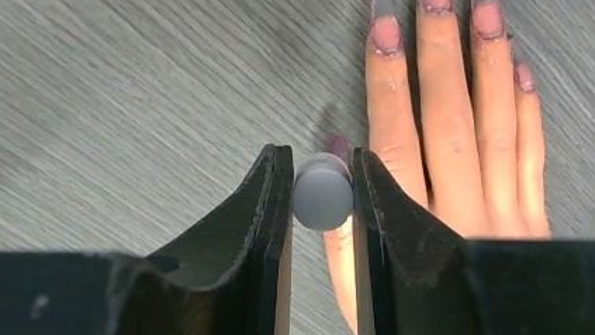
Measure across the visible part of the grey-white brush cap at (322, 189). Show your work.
Real size ≈ 2.2 cm
Edges: (322, 152), (322, 230)
Size in the image = 230 − 152 = 78 px
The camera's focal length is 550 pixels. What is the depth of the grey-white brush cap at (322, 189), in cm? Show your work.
Distance = focal length × real size ÷ size in the image = 550 × 2.2 ÷ 78 = 15.5 cm
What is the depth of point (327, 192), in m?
0.142
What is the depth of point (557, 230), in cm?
23.5
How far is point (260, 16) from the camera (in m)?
0.187
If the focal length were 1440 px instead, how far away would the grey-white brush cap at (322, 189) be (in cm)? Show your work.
Distance = focal length × real size ÷ size in the image = 1440 × 2.2 ÷ 78 = 40.6 cm
